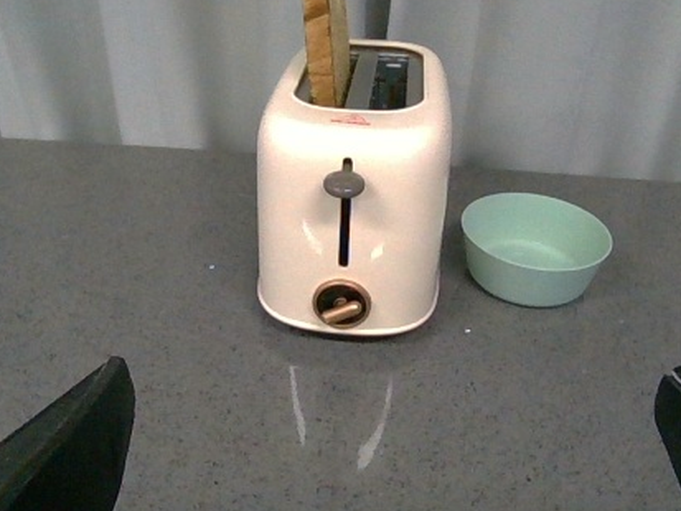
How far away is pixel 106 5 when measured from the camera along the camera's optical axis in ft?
2.225

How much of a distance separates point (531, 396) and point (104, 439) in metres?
0.391

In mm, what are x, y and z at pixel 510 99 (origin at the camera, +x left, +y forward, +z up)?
(-183, 708, 168)

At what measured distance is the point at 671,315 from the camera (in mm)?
521

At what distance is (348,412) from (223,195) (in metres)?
0.328

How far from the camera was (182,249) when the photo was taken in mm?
581

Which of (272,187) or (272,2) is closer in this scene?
(272,187)

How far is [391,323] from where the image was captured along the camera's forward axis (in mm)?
456

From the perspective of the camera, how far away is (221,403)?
424mm

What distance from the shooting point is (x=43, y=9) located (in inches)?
27.59

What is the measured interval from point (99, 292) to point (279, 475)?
0.235 m

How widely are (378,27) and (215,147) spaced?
239 millimetres

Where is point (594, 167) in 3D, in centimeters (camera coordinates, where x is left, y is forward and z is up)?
(-28.5, 74.1, 9.9)

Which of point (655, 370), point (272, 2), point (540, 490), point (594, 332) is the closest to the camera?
point (540, 490)

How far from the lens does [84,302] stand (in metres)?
0.512

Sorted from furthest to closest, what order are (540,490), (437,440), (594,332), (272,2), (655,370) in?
(272,2)
(594,332)
(655,370)
(437,440)
(540,490)

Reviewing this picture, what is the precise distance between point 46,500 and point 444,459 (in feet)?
1.128

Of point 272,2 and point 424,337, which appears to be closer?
point 424,337

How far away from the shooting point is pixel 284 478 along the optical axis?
376mm

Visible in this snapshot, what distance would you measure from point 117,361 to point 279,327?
39.3 cm

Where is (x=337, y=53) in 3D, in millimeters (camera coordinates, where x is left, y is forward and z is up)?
(2, 459, 141)

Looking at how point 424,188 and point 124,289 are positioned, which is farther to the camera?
point 124,289

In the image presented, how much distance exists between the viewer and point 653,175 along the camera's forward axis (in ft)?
2.418
